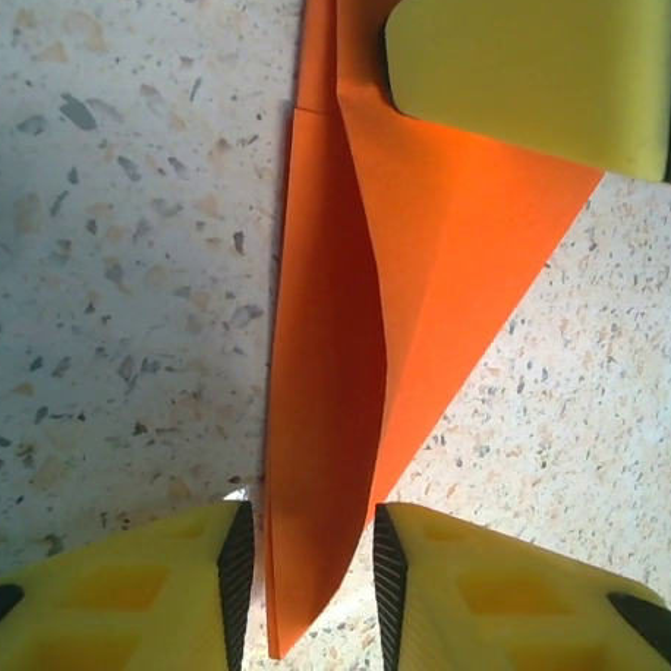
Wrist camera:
**Question:** Left of the end effector or right of it, where's the creased bright orange paper sheet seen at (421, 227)?
**Answer:** Right

**Question:** In the wrist cam, what up/down offset separates the end effector's pointing axis from the creased bright orange paper sheet (millimetres)?
**Answer:** 38 mm up

**Question:** Distance the end effector must still advance to come level with the creased bright orange paper sheet (millimetres)?
**Answer:** 39 mm

